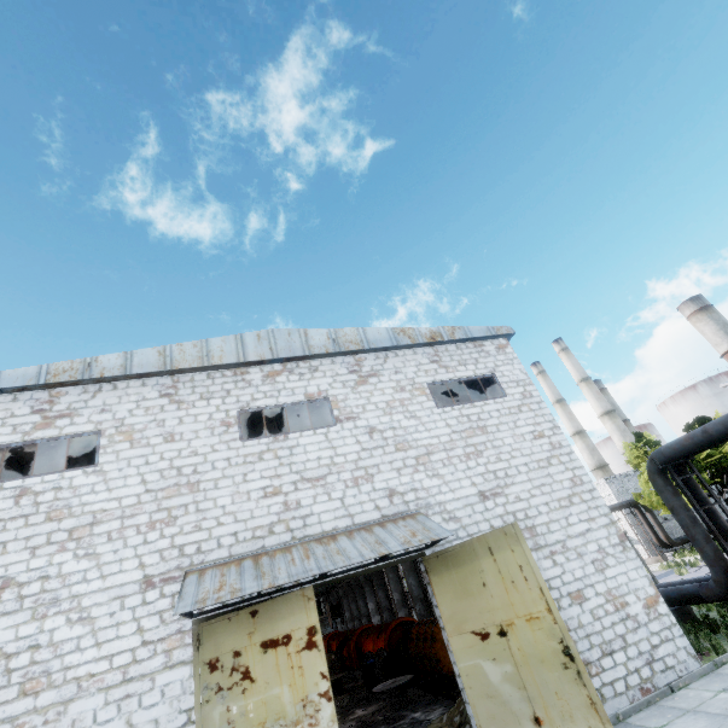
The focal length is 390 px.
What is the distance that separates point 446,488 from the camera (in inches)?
453

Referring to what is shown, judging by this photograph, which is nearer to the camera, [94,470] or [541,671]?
[541,671]

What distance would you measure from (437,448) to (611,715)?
7064 mm

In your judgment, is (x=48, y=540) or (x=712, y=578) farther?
(x=712, y=578)

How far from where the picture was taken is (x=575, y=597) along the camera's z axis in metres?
10.5

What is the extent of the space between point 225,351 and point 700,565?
1296 inches

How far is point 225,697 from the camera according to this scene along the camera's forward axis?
771 centimetres

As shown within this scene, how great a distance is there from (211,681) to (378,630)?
57.0ft

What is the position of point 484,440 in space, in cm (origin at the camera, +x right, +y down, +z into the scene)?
(399, 253, 1277)

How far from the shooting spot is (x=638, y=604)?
10.7 meters

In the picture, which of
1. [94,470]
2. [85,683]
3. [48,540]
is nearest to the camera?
[85,683]

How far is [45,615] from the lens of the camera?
8083mm

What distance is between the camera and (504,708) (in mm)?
8231

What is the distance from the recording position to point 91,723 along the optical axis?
732 cm

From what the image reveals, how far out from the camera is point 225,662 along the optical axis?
799cm

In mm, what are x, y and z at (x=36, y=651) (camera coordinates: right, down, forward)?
(-6595, 5810, 7744)

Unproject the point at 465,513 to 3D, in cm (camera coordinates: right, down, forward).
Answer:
(294, 435, 1118)

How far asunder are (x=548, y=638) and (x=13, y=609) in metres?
11.2

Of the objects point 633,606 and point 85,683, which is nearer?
point 85,683

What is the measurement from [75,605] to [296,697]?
202 inches

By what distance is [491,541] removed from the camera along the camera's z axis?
9.30 meters

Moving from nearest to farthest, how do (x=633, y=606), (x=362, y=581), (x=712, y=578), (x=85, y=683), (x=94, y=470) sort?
(x=85, y=683) → (x=94, y=470) → (x=633, y=606) → (x=712, y=578) → (x=362, y=581)

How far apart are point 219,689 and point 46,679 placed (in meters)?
3.34
